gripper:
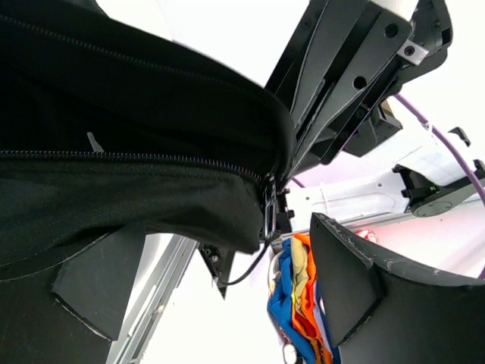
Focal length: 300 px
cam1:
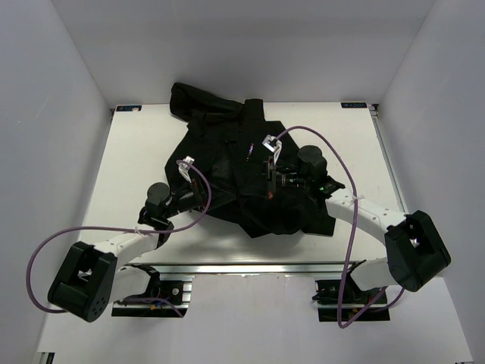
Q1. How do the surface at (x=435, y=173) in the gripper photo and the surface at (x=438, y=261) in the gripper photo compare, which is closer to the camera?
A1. The surface at (x=435, y=173) in the gripper photo.

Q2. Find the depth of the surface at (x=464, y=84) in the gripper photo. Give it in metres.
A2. 0.586 m.

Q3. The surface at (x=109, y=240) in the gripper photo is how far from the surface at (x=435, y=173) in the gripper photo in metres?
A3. 0.448 m.

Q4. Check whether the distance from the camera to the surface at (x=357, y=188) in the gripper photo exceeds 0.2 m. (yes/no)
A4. Yes.

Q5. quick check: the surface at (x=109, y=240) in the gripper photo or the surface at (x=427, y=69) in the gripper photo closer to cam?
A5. The surface at (x=109, y=240) in the gripper photo.

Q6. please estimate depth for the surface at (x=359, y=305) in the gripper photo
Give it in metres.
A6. 0.087 m.

